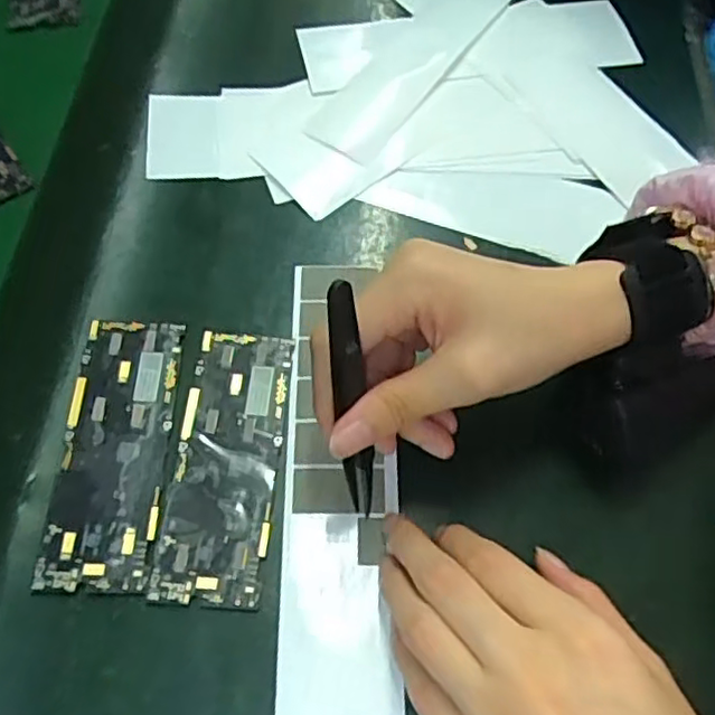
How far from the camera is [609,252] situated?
0.963 ft

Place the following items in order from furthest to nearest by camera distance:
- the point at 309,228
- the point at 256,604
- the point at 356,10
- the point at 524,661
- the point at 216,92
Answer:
the point at 356,10, the point at 216,92, the point at 309,228, the point at 256,604, the point at 524,661

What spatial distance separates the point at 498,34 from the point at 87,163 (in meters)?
0.265

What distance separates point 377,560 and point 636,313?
146mm

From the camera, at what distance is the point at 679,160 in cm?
41.1

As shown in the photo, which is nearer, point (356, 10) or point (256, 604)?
point (256, 604)

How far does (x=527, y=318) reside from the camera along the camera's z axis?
25.7 cm

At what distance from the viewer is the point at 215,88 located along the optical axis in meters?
0.423

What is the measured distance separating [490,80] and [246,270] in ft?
0.650

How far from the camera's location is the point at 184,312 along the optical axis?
0.352 meters

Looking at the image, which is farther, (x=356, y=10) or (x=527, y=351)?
(x=356, y=10)

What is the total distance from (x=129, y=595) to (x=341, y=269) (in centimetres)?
18.3

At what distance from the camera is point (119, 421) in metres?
0.323

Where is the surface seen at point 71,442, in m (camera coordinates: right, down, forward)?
(-0.125, 0.037, 0.316)

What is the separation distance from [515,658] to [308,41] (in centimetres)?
37.7

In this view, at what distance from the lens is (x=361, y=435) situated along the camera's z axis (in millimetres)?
260

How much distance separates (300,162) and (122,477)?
0.638ft

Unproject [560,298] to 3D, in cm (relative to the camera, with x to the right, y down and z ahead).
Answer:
(7.7, -2.3, 26.6)

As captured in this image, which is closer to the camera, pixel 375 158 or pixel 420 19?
pixel 375 158

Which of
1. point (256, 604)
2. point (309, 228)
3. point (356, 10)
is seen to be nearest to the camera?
point (256, 604)

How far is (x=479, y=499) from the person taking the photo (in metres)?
0.324

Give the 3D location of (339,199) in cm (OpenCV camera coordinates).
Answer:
(-0.9, -8.7, 38.9)

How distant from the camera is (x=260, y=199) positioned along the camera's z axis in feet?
1.282
